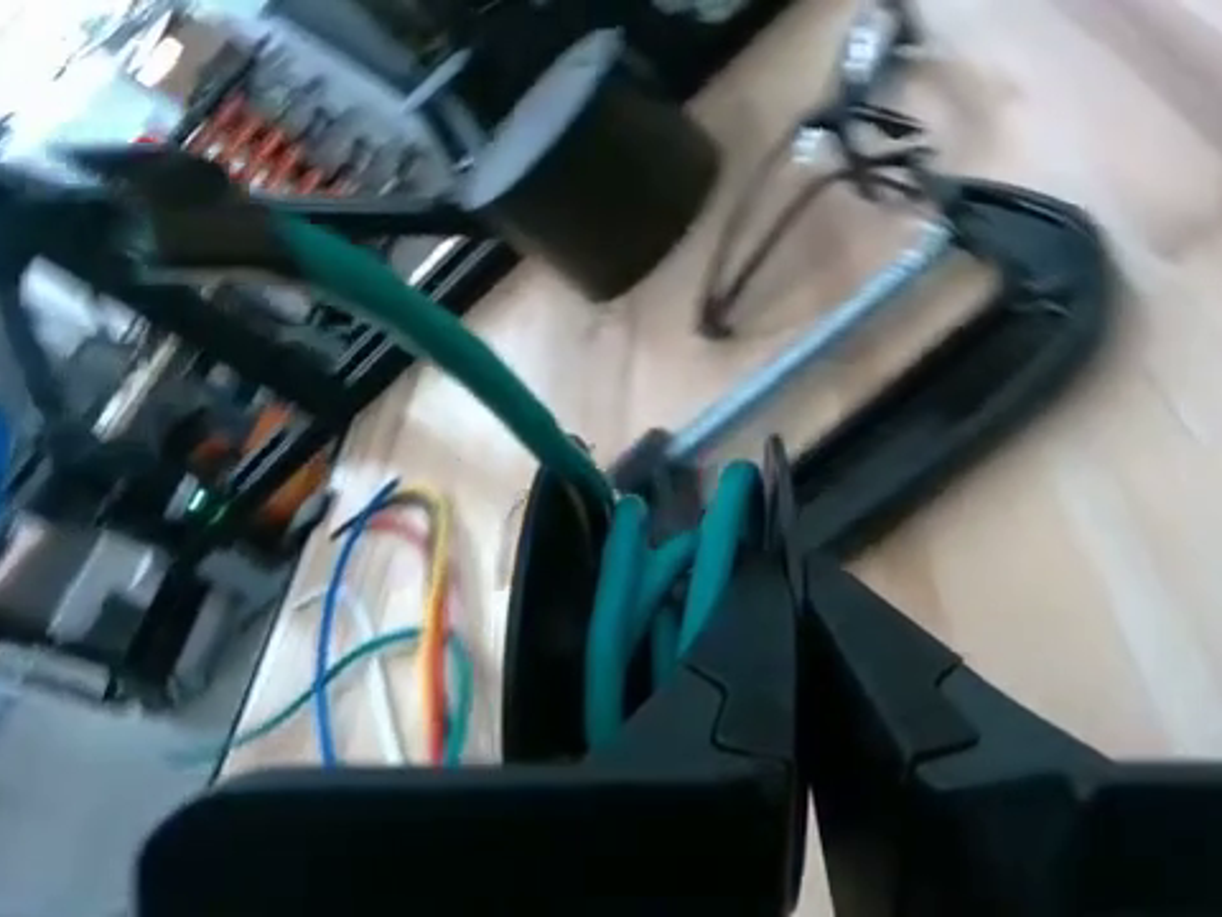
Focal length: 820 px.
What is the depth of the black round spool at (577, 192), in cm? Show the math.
Actual size ≈ 9.6 cm
Edge pixels: (522, 254), (663, 99)
Size in pixels = √((663 - 522)² + (254 - 99)²) = 210 px
Distance from the camera = focal length × actual size / size in pixels = 820 × 9.6 / 210 = 37.5 cm
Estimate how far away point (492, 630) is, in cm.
31.6
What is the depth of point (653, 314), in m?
0.364
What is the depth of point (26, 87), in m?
4.057
